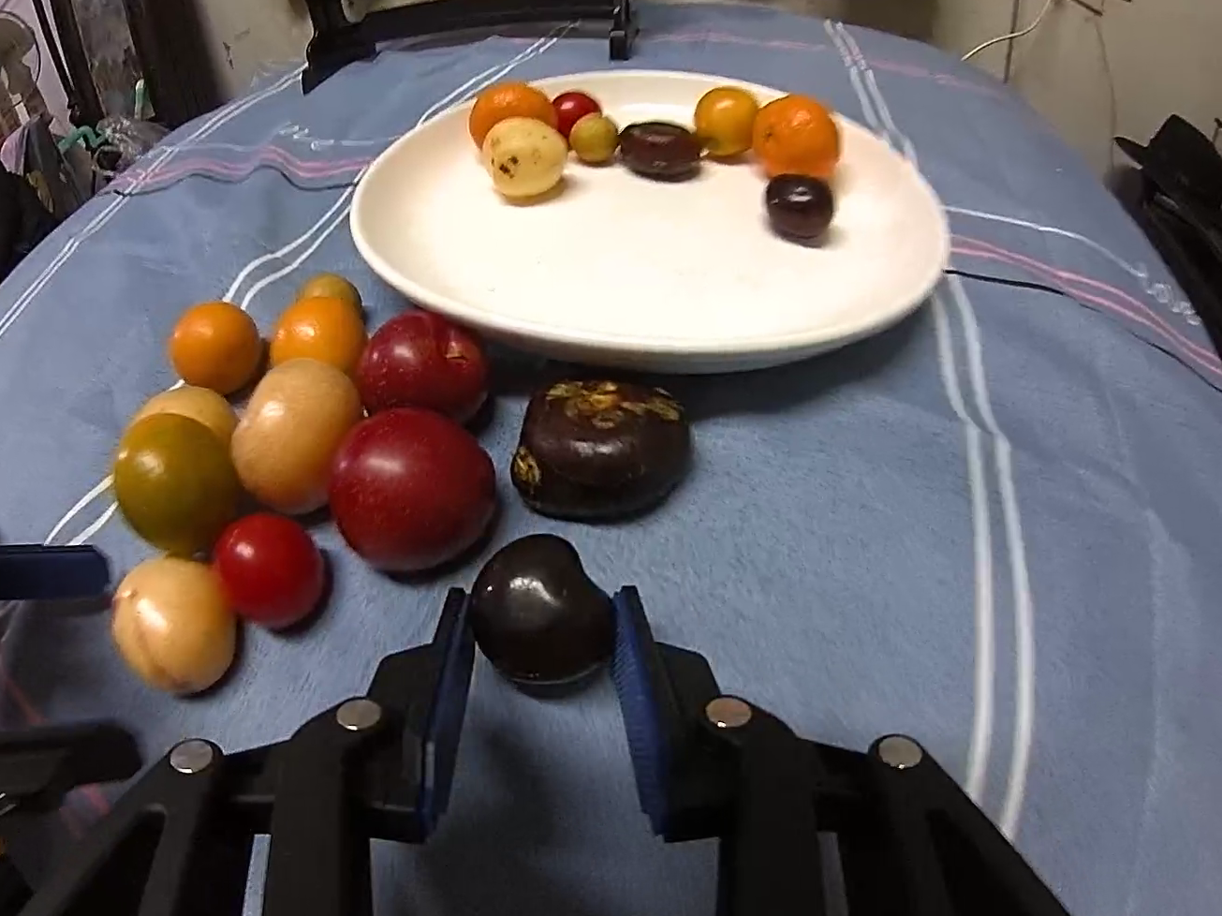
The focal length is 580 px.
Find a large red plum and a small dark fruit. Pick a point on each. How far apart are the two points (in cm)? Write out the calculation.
Large red plum: pixel (411, 488), depth: about 12.7 cm
Small dark fruit: pixel (542, 612), depth: about 10.9 cm
Offset in the image plane: about 3.7 cm
Depth offset = 12.7 - 10.9 = 1.8 cm
Distance = sqrt(offset in the image plane^2 + depth offset^2) = sqrt(3.7^2 + 1.8^2) = 4.1 cm
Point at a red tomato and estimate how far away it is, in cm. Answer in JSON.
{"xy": [269, 569], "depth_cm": 13.0}
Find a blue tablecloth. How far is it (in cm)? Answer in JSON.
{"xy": [976, 551], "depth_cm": 12.8}
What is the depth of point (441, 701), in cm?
8.4
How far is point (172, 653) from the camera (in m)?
0.119
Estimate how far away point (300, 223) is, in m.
0.286
